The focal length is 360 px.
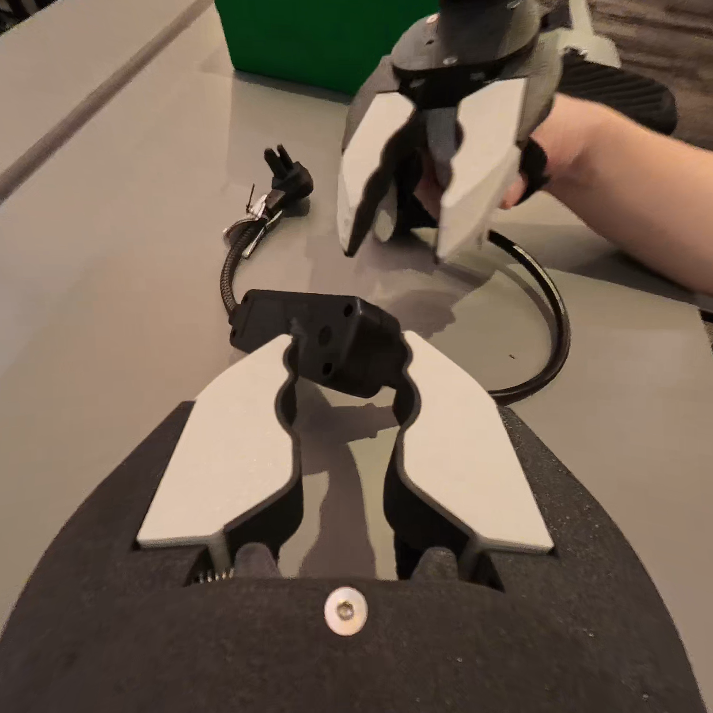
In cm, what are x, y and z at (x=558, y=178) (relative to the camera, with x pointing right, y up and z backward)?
(15.7, 13.9, -28.2)

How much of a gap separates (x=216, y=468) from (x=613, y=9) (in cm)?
391.8

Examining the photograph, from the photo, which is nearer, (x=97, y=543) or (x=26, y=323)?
(x=97, y=543)

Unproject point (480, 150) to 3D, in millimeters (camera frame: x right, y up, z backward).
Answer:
(53, 88, -155)

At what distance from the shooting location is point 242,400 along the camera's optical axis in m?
0.092

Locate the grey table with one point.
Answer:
(87, 258)

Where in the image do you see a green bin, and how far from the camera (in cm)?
(316, 15), 35.5 cm

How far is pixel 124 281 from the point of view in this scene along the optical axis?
0.262 metres

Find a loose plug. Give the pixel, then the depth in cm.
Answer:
(286,176), 29.3 cm

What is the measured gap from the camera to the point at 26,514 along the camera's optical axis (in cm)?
18.5

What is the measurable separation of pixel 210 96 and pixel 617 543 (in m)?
0.500

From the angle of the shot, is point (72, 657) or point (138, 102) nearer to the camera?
point (72, 657)

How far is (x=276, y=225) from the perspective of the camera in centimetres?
30.5

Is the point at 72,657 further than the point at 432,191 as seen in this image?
No

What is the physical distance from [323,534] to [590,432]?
0.186 m

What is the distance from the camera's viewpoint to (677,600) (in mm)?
195

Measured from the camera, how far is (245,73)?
42.0 centimetres

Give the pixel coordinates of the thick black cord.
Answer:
[561, 327]

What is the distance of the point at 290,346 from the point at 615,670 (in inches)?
3.94

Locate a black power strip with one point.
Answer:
[316,336]

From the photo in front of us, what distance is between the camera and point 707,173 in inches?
10.52

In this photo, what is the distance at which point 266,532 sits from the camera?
68mm
